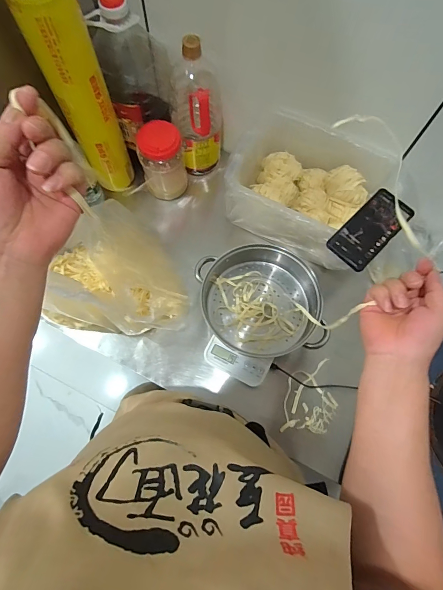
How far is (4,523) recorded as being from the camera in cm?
24.2

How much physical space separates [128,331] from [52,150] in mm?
393

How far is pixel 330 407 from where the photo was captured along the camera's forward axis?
66.6 cm

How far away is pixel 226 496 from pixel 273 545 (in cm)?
5.2

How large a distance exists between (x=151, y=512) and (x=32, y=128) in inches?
12.83

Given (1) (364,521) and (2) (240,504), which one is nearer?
(2) (240,504)

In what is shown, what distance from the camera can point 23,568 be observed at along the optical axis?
0.668ft

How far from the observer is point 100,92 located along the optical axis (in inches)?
23.12

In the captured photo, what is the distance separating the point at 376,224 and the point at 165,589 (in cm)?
59.2

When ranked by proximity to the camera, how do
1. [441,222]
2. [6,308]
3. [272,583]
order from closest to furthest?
[272,583], [6,308], [441,222]

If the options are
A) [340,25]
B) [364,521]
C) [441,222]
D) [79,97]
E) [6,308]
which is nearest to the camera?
[6,308]

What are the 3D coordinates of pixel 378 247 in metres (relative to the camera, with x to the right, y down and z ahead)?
(0.279, -0.085, 0.585)

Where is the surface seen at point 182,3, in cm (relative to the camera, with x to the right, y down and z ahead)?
(-7.4, -54.9, 62.1)

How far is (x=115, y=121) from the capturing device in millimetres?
678

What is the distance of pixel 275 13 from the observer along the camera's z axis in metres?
0.653

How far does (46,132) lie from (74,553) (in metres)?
0.314

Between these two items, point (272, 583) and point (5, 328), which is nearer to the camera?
point (272, 583)

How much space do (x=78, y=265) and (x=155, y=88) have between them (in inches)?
18.20

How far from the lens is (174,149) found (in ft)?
2.290

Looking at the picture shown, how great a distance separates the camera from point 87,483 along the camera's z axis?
29.0 cm

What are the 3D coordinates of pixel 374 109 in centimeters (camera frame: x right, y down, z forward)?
(32.6, -39.7, 70.6)

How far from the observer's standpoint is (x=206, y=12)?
25.23 inches

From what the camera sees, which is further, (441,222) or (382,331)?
(441,222)
